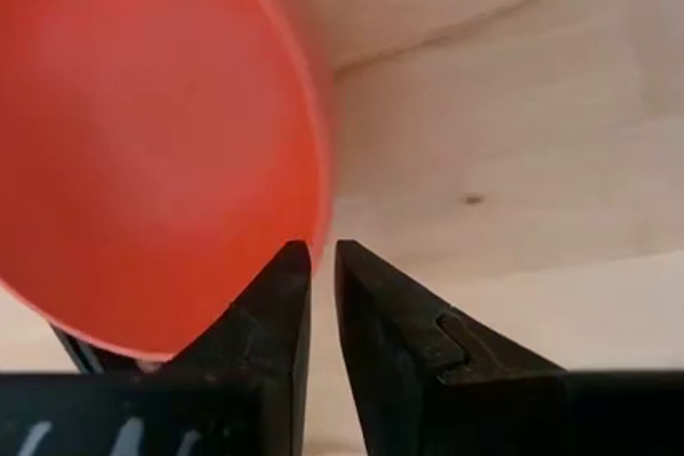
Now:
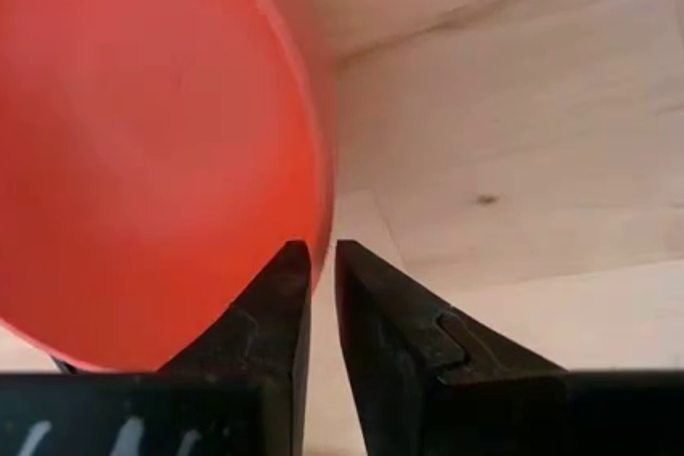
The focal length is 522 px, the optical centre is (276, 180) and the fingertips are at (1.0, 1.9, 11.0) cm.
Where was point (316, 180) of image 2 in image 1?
[318, 181]
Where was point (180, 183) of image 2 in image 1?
[193, 183]
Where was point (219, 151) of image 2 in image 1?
[229, 154]
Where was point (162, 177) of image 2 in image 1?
[177, 177]
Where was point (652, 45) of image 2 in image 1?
[616, 65]
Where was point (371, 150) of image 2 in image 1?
[369, 154]
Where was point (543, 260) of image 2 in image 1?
[525, 257]
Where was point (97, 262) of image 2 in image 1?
[116, 252]
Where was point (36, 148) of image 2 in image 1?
[62, 148]
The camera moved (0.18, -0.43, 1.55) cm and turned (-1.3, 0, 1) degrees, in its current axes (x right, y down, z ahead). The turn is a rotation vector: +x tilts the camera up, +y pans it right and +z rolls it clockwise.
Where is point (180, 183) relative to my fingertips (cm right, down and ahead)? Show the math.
Match in image 1: (193, 183)
Lens distortion: small
Corrected for the turn = (193, 183) rotated by (1.3, 0, -1) degrees = (193, 173)
Disparity in x = 193 - 180 = 13 px
Pixels from centre = 193 - 276 = -83 px
Depth = (focal length * move right - pixels from centre * move ahead) / disparity = (522 * 0.18 - (-83) * 1.55) / 13 = (93.96 - (-128.65)) / 13 = 222.61 / 13 = 17.1 cm
Right of the camera = (x - centre x) * depth / focal length = (180 - 276) * 17.1 / 522 = -3.1 cm
Down from the camera = (y - centre y) * depth / focal length = (183 - 180) * 17.1 / 522 = 0.1 cm
Offset = (right, down, depth) - fingertips = (-3.1, 0.1, 17.1) - (1.0, 1.9, 11.0) = (-4.1, -1.8, 6.1) cm
Between the fingers? no
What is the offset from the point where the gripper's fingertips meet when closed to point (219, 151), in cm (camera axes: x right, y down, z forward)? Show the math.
Match in image 1: (229, 154)
Lens distortion: small
Corrected for the turn = (229, 154) rotated by (1.3, 0, -1) degrees = (228, 143)
Disparity in x = 228 - 219 = 9 px, too small to triangulate
Depth by eye: about 17.2 cm
Right of the camera = (x - centre x) * depth / focal length = (219 - 276) * 17.2 / 522 = -1.9 cm
Down from the camera = (y - centre y) * depth / focal length = (151 - 180) * 17.2 / 522 = -1.0 cm
Offset = (right, down, depth) - fingertips = (-1.9, -1.0, 17.2) - (1.0, 1.9, 11.0) = (-2.9, -2.9, 6.2) cm
Between the fingers? no
